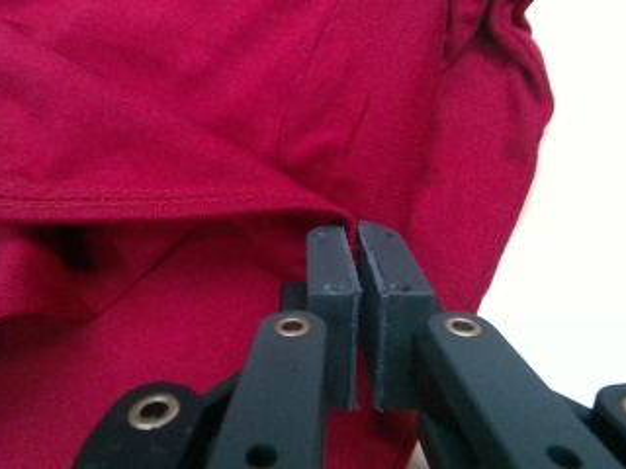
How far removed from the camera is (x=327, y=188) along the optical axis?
132 millimetres

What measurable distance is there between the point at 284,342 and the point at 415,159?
3.32 inches

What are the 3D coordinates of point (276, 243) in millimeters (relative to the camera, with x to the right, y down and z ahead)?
(-11, 3, 129)

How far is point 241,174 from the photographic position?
130mm

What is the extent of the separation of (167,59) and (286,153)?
64mm

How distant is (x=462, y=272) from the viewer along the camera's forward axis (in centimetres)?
12.2

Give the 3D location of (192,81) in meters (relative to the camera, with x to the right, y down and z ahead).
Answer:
(-0.044, -0.056, 0.155)

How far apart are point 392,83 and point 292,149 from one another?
39mm

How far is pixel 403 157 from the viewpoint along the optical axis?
12.9 centimetres

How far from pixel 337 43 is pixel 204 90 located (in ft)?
0.165

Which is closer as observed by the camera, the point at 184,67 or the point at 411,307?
the point at 411,307

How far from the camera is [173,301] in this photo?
132mm

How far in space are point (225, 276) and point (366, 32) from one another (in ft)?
0.320

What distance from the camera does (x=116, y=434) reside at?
0.052 m

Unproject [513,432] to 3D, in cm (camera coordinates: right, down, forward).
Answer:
(2.3, 2.2, 4.8)

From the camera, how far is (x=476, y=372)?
5.8 centimetres

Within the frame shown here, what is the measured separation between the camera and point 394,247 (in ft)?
0.303

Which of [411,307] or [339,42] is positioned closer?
[411,307]

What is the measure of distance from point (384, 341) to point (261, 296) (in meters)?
0.061

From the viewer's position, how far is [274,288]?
0.130 metres
